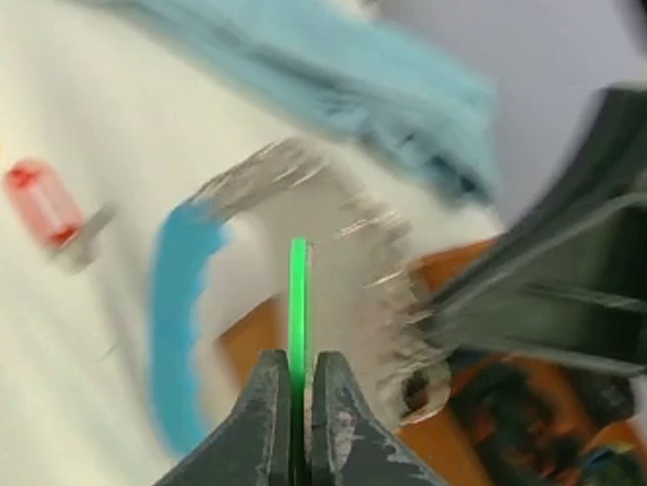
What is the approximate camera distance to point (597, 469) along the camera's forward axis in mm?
511

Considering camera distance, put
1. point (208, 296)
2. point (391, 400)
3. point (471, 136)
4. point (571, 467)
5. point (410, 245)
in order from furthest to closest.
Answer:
point (471, 136) > point (410, 245) > point (571, 467) > point (208, 296) > point (391, 400)

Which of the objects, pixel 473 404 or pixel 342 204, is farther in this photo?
pixel 473 404

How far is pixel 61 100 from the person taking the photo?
432 millimetres

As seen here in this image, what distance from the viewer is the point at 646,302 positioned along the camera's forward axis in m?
0.266

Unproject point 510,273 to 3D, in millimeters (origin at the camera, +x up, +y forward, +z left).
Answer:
(-10, 256, -62)

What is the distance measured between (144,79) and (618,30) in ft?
1.637

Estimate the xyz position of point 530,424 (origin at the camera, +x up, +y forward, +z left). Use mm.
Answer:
(-112, 467, -127)

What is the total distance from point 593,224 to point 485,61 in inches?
24.76

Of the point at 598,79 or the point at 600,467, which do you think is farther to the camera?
the point at 598,79

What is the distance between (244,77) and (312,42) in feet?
0.233

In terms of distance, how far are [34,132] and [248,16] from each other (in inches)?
8.71

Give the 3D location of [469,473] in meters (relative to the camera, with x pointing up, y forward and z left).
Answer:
(-0.130, 0.428, -0.082)

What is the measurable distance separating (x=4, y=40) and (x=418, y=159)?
1.205ft

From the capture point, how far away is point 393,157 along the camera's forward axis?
0.663 m

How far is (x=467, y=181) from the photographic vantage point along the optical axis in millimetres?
702

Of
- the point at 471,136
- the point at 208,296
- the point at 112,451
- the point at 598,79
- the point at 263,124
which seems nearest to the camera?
the point at 112,451

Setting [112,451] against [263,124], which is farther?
[263,124]

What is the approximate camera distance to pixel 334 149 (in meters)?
0.622

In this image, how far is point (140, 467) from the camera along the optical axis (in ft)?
1.099

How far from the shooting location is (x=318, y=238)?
0.881ft

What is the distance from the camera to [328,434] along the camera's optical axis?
0.100 metres

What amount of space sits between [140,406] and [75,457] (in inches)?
1.71
